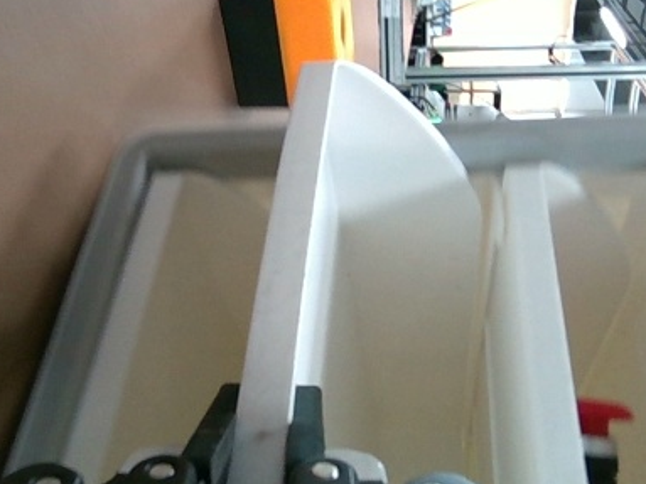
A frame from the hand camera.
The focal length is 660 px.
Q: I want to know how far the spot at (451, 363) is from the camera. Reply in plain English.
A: Maybe 0.286m.
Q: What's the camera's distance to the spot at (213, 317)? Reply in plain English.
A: It's roughly 0.267m from the lens.
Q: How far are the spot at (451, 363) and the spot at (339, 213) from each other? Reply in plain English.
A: My estimate is 0.091m.
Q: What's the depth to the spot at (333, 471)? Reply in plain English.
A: Depth: 0.121m.
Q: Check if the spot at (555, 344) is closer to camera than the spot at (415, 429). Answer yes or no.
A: yes
